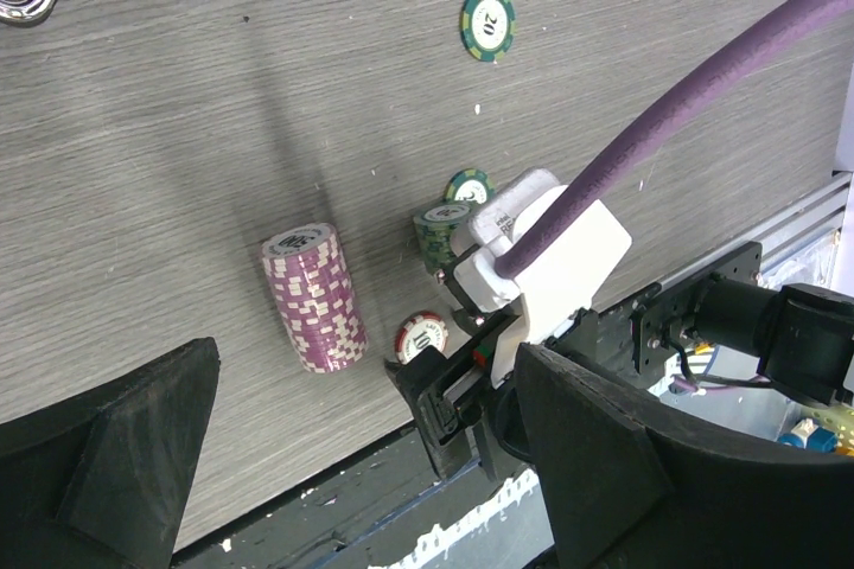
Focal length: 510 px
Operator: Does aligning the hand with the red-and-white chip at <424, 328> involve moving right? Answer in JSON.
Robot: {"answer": true}
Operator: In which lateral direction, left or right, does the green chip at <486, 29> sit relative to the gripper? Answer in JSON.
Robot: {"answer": "right"}
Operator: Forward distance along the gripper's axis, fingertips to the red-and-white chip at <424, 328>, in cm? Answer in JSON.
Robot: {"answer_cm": 11.2}
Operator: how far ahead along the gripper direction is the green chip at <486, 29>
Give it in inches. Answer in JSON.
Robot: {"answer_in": 8.7}
